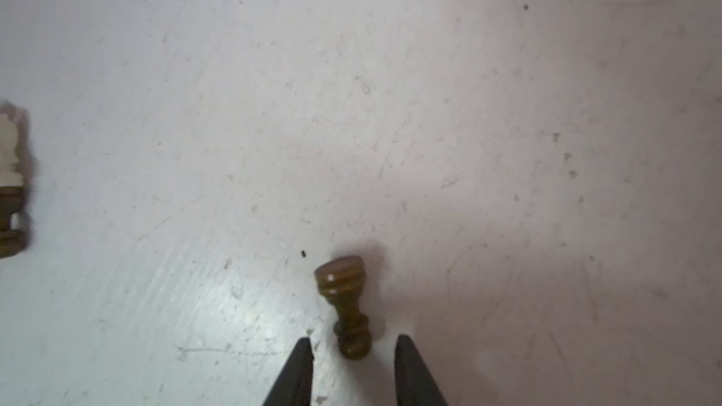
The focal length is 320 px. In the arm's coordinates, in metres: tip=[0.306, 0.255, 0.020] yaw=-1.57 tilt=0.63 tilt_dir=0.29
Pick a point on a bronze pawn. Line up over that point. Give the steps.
Bronze pawn: pixel (347, 307)
Going straight down, the gripper lands at: (361, 345)
Offset right in the picture ~ -0.004 m
Offset up in the picture ~ 0.012 m
Picture right, in the arm's axes = (cos(yaw), sin(yaw)) = (cos(-1.57), sin(-1.57)) = (0.001, -1.000)
Picture up, in the arm's axes = (-sin(yaw), cos(yaw)) = (1.000, 0.001)
Move = offset right * picture right + offset up * picture up = -0.004 * (0.001, -1.000) + 0.012 * (1.000, 0.001) = (0.012, 0.004) m
New position = tip + move = (0.306, 0.255) + (0.012, 0.004) = (0.318, 0.259) m
Length of the move = sqrt(0.012**2 + 0.004**2) = 0.013 m
Already lined up (within 0.02 m)? 0.013 < 0.02, so yes
